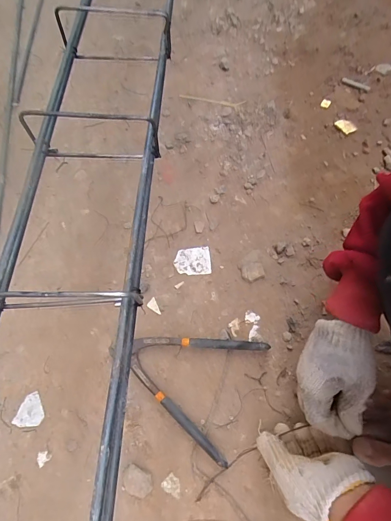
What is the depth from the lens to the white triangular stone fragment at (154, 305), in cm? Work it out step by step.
Edge pixels: (152, 297), (160, 315)
Physical size across the line of sight: about 3.1 cm
Size in pixels = sqrt((160 - 152)^2 + (315 - 297)^2) = 20 px
Focal length: about 340 px
Depth = focal length * physical size / size in pixels = 340 * 3.1 / 20 = 52.7 cm
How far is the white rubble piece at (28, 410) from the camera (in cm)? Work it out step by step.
Edge pixels: (37, 391), (17, 427)
Physical size across the line of sight: about 5.8 cm
Size in pixels = sqrt((37 - 17)^2 + (427 - 391)^2) = 41 px
Depth = focal length * physical size / size in pixels = 340 * 5.8 / 41 = 48.1 cm
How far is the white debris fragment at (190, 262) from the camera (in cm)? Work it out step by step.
Edge pixels: (173, 261), (211, 261)
Physical size across the line of sight: about 6.3 cm
Size in pixels = 211 - 173 = 38 px
Depth = focal length * physical size / size in pixels = 340 * 6.3 / 38 = 56.4 cm
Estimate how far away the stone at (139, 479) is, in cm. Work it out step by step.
Edge pixels: (135, 464), (135, 497)
Physical size across the line of sight: about 4.2 cm
Size in pixels = 497 - 464 = 33 px
Depth = focal length * physical size / size in pixels = 340 * 4.2 / 33 = 43.3 cm
